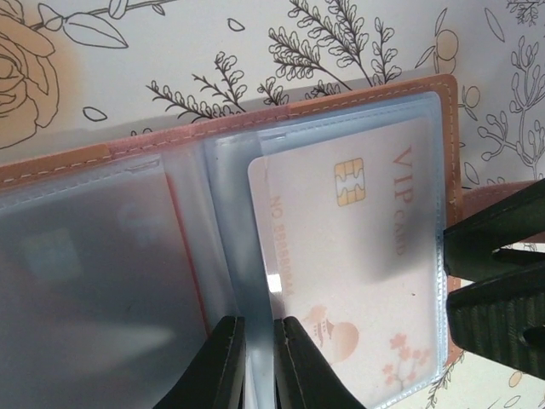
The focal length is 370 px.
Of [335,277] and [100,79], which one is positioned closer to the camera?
[100,79]

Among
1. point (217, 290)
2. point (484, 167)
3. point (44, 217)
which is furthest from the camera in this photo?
point (484, 167)

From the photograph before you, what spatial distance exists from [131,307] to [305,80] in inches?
2.71

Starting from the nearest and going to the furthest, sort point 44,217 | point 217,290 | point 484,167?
point 44,217 < point 217,290 < point 484,167

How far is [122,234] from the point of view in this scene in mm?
76

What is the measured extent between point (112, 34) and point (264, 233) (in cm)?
5.4

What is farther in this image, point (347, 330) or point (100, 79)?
point (347, 330)

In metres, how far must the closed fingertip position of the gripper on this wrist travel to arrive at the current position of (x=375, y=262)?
0.038

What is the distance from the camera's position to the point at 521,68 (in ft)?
0.429

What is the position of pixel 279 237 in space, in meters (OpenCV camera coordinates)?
(0.002, 0.008, 0.090)

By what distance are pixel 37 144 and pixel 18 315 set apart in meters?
0.034

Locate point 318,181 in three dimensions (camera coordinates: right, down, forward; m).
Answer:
(0.011, -0.005, 0.091)

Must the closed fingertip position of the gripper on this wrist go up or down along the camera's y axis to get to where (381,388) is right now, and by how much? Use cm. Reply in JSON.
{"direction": "down", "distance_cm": 2.3}

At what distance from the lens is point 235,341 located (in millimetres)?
79

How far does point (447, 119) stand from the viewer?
119mm

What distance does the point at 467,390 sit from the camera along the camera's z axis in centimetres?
15.8

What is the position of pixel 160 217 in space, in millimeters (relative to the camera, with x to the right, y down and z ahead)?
(-24, 3, 79)

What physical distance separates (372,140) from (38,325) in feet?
0.284

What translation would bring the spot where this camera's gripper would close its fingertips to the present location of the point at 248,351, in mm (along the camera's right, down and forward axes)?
(-3, 4, 1)

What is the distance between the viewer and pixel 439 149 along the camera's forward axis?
0.109 meters

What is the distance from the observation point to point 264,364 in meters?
0.099

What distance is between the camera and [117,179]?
7.3 cm

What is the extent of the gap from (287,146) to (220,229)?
2.5 centimetres

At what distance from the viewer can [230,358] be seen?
0.236 feet

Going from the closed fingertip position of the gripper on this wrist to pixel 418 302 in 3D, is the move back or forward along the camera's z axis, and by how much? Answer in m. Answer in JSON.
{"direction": "forward", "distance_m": 0.022}

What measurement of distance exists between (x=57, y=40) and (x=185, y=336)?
2.73 inches

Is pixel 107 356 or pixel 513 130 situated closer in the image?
pixel 107 356
